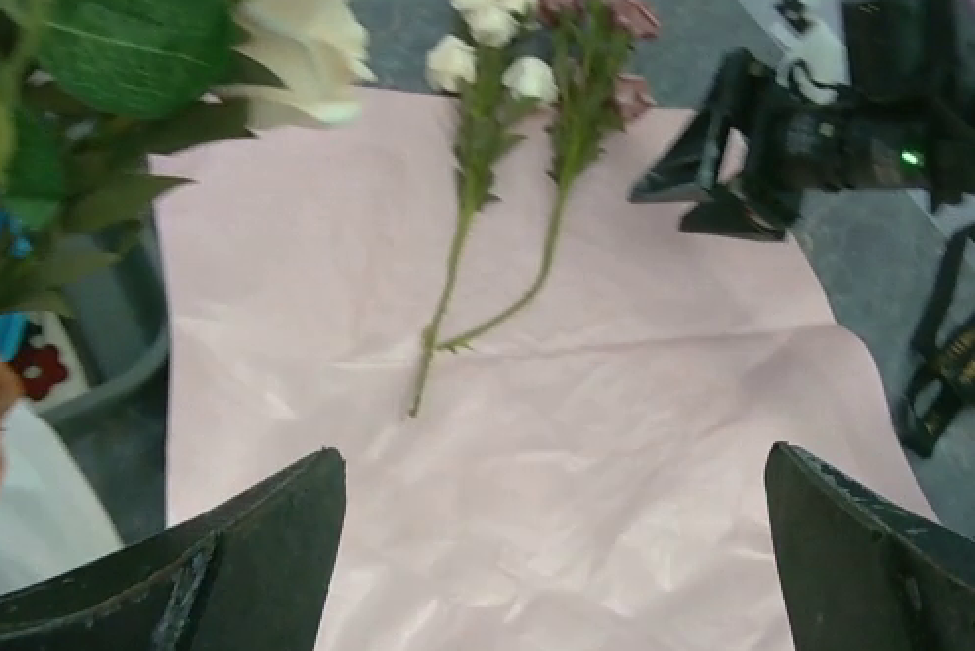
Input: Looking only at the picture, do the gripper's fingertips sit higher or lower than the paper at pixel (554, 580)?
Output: The gripper's fingertips are higher in the picture.
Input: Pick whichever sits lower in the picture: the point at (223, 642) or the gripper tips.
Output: The point at (223, 642) is lower in the picture.
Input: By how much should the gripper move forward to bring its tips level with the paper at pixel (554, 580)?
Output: Estimated 5.3 inches.
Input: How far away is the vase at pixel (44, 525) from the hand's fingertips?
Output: Roughly 9.4 inches.
